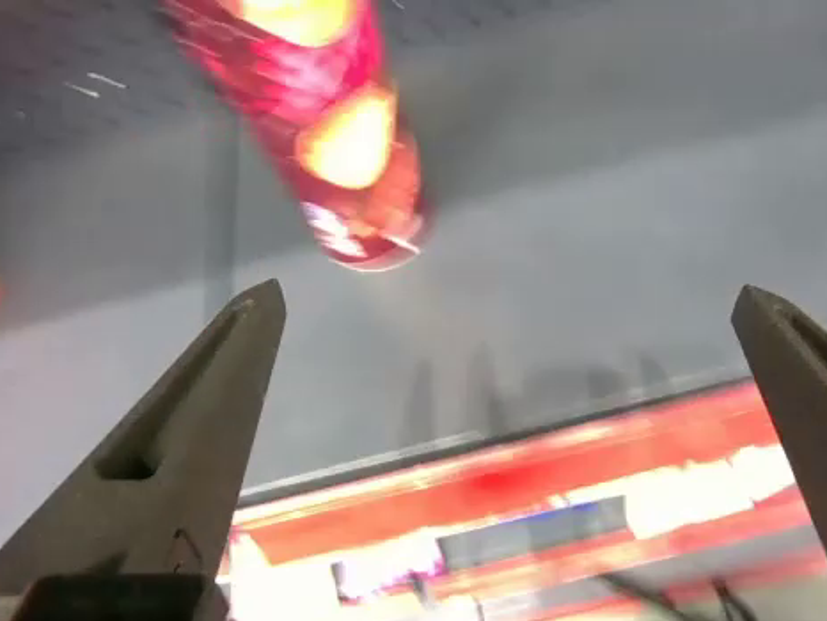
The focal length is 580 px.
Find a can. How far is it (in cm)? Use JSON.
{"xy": [286, 52], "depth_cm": 20.4}
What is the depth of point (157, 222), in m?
0.370
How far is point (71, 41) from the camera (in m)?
0.365
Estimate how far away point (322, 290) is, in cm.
32.0
